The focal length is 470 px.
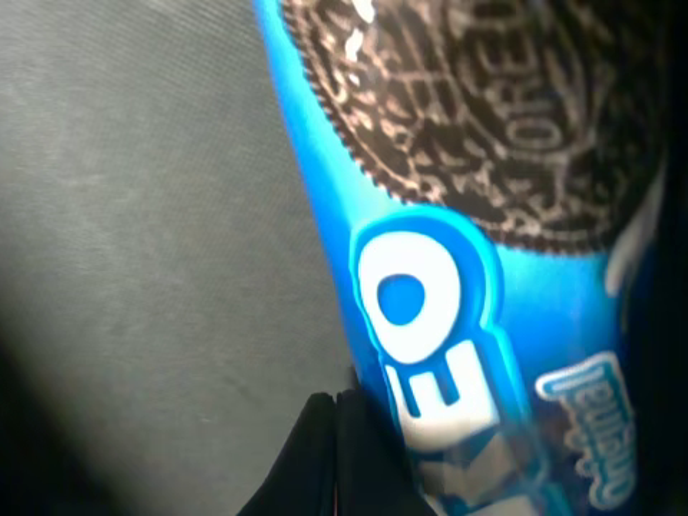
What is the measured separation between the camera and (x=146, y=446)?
120mm

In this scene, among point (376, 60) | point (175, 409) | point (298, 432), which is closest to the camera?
point (376, 60)

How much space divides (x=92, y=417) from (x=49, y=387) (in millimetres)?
13

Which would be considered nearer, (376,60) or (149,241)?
(376,60)

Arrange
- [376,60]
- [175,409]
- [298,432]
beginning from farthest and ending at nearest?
[175,409]
[298,432]
[376,60]

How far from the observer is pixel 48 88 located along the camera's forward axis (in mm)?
80

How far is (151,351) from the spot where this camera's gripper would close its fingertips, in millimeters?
44

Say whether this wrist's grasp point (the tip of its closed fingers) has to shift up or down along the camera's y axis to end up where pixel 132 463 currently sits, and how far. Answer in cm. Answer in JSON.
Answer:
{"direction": "down", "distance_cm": 2.1}

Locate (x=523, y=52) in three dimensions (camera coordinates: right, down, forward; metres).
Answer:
(0.019, -0.022, 0.049)

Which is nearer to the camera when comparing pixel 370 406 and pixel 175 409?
pixel 370 406

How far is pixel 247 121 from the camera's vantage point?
0.082 m

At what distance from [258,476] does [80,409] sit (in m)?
0.049

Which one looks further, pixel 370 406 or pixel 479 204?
pixel 370 406

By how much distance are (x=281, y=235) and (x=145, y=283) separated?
1.25 inches

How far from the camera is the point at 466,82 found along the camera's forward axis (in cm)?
5.0

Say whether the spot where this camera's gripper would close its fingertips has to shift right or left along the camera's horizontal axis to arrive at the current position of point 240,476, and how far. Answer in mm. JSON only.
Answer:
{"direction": "left", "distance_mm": 25}

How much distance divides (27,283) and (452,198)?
93 millimetres

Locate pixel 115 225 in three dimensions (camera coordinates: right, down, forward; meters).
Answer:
(-0.046, -0.006, 0.092)

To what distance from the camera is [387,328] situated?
63 millimetres

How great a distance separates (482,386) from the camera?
6.1 cm

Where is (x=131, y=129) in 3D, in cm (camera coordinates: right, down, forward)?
(-3.9, -2.3, 8.3)

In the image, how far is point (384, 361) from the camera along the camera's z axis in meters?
0.065

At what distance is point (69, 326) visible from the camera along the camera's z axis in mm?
103

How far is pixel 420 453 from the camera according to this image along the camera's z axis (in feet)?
0.222

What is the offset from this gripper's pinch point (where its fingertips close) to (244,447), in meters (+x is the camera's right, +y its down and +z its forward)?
(-0.022, 0.015, 0.025)

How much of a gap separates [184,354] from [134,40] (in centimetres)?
6.6
